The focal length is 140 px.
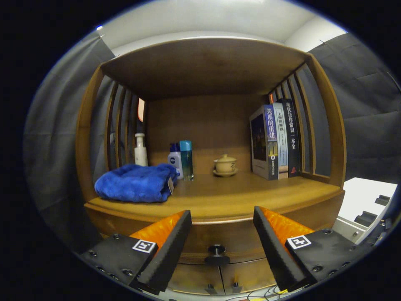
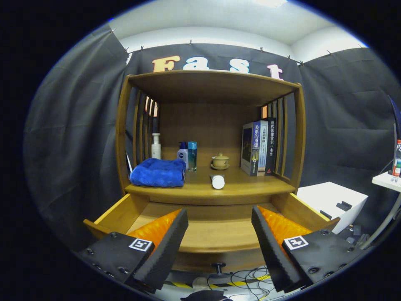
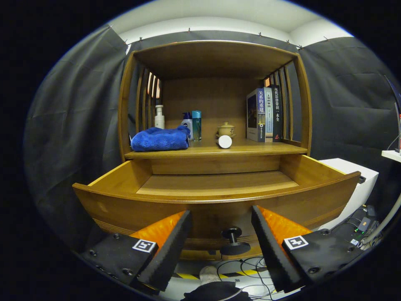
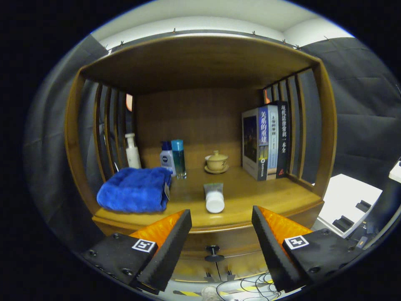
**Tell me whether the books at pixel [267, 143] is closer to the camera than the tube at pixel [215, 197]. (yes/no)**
no

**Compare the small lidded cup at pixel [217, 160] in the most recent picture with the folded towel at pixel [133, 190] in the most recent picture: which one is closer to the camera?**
folded towel

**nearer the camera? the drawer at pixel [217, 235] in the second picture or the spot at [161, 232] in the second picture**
spot at [161, 232] in the second picture

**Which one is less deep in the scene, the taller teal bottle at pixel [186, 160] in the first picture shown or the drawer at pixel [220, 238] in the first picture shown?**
drawer

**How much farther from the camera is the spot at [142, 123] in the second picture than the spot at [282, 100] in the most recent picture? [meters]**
0.120

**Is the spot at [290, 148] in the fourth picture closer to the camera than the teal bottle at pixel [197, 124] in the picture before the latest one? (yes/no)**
yes

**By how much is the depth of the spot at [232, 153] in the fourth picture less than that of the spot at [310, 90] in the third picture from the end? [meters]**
0.444

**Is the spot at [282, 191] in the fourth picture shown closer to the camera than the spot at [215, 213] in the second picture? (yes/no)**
yes

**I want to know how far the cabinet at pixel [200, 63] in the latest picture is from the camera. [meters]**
0.281

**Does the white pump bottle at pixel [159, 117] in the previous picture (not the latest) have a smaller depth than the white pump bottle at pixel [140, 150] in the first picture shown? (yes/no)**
no

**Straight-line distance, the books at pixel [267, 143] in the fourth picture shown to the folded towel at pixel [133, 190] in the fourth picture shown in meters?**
0.368

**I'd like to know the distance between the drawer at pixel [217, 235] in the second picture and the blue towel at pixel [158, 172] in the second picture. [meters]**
0.270

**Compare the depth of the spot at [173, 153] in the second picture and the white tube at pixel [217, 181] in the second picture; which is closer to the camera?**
white tube at pixel [217, 181] in the second picture

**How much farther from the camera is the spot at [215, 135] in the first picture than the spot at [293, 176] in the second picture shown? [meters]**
0.184

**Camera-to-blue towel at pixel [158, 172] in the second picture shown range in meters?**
0.404

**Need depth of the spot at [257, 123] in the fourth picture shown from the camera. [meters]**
0.351

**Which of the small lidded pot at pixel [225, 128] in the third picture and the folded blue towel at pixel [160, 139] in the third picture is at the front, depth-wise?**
folded blue towel

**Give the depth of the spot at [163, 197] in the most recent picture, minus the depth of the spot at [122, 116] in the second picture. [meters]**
-0.057

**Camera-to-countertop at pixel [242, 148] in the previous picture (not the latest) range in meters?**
0.365

